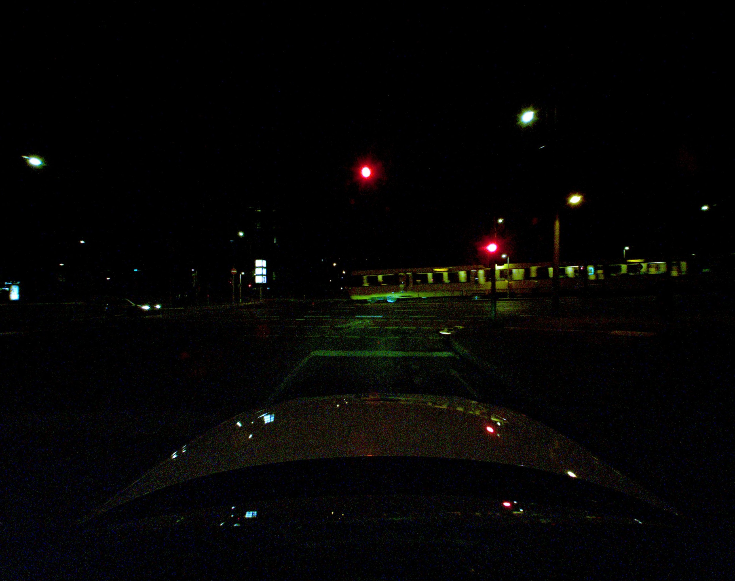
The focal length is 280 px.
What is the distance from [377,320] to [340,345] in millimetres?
5950

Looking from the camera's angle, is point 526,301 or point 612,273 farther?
point 612,273

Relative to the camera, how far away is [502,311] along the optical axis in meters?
16.8

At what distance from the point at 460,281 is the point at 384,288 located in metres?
7.85

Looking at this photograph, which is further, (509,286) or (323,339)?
(509,286)

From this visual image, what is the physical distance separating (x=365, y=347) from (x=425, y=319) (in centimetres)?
708

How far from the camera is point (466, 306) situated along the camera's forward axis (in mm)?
20627

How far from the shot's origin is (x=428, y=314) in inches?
636

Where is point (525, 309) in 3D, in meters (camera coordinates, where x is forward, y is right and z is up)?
(17.19, 9.58, -1.29)

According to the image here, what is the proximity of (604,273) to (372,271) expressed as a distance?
73.6ft

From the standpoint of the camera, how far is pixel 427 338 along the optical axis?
28.0ft

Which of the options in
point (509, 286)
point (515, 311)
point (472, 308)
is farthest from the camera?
point (509, 286)

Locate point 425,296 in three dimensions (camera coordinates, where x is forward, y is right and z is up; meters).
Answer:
(27.99, 5.37, -0.74)

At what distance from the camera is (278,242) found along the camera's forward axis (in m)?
66.2

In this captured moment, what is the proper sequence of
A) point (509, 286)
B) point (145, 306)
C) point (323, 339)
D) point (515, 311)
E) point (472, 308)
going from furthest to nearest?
point (509, 286) > point (145, 306) > point (472, 308) > point (515, 311) > point (323, 339)

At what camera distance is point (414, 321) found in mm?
12923

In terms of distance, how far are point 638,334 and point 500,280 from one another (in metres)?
20.5

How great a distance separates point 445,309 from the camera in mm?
19140

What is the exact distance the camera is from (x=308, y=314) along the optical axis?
1747cm

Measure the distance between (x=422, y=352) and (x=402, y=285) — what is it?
70.9 ft

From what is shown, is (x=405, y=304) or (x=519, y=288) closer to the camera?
(x=405, y=304)

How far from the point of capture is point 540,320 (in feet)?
37.6

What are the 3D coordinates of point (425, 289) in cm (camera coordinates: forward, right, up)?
(2794, 537, -2)
